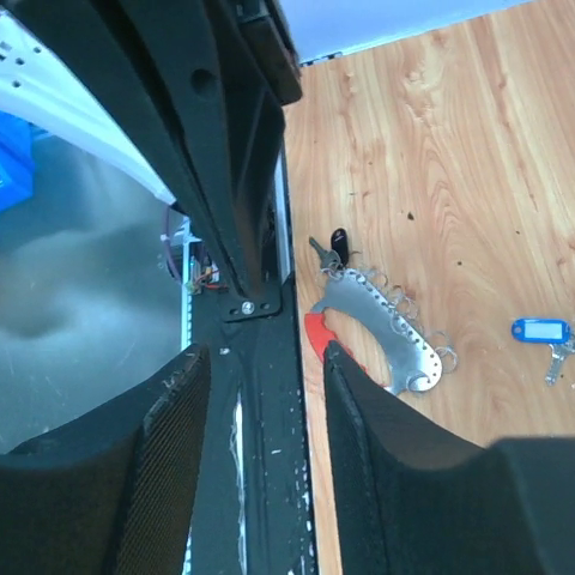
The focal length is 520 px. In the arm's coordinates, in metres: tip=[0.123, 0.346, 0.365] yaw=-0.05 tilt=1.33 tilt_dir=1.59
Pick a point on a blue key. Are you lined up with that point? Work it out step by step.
Blue key: pixel (532, 330)
Spot straight below the gripper: (387, 474)
Gap right in the image: about 0.139 m
Gap up in the image: about 0.117 m
Image right, in the arm's axes = (cos(yaw), sin(yaw)) = (cos(-0.05), sin(-0.05)) = (0.999, -0.050)
Image up, in the arm's axes = (-sin(yaw), cos(yaw)) = (0.050, 0.999)
Move = gap right * image right + gap up * image up = 0.139 * (0.999, -0.050) + 0.117 * (0.050, 0.999) = (0.145, 0.110) m
New position = tip + move = (0.123, 0.346) + (0.145, 0.110) = (0.268, 0.456) m
Distance to move = sqrt(0.145^2 + 0.110^2) = 0.182 m
Lined up (within 0.02 m)? 0.182 >= 0.02, so no
